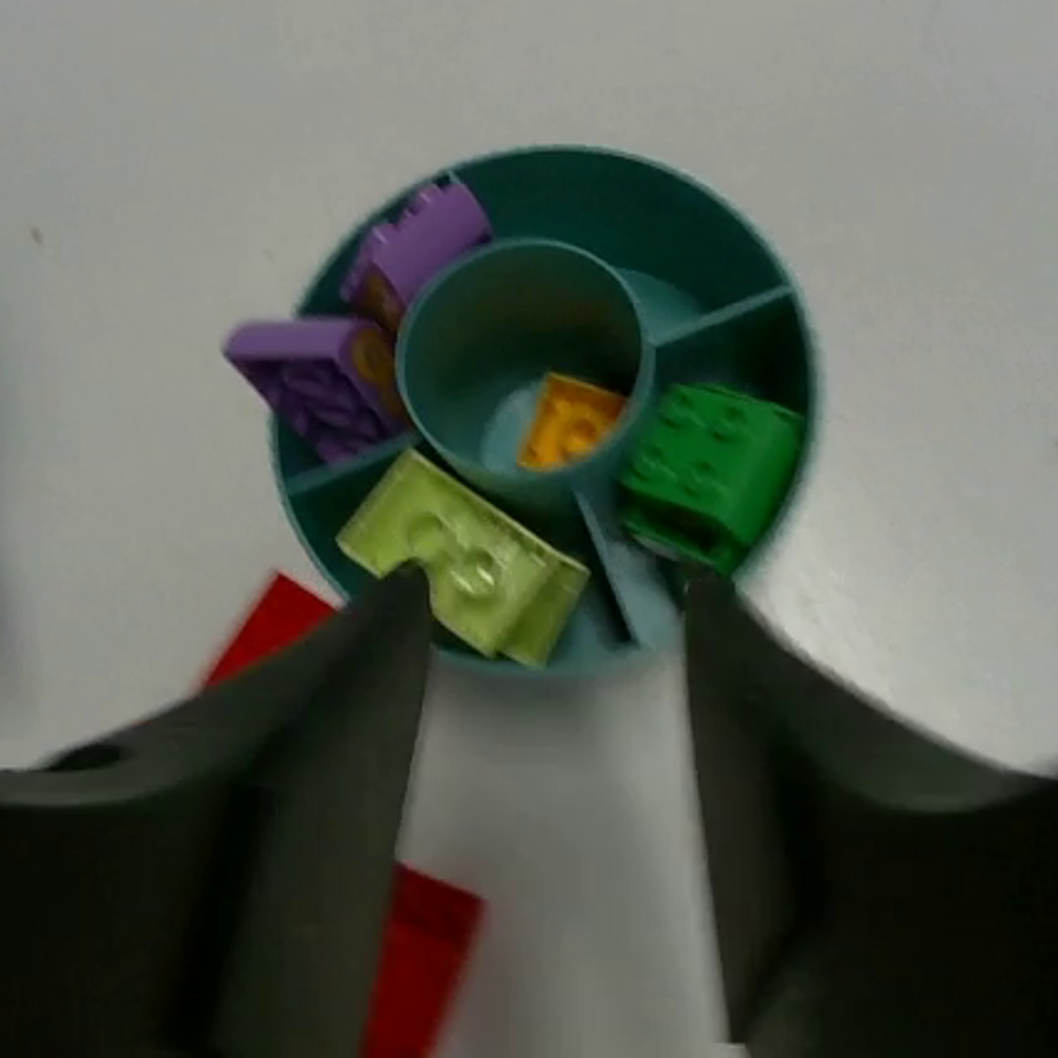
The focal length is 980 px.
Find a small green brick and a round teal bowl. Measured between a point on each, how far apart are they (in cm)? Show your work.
Small green brick: at (709, 473), depth ≈ 24.1 cm
Round teal bowl: at (604, 294), depth ≈ 25.1 cm
Difference in the image plane ≈ 5.3 cm
Depth difference = 25.1 − 24.1 = 1.0 cm
Total distance = √(difference in the image plane² + depth difference²) = √(5.3² + 1.0²) = 5.4 cm
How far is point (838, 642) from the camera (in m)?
0.327
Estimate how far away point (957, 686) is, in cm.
31.9
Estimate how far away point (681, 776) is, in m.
0.320
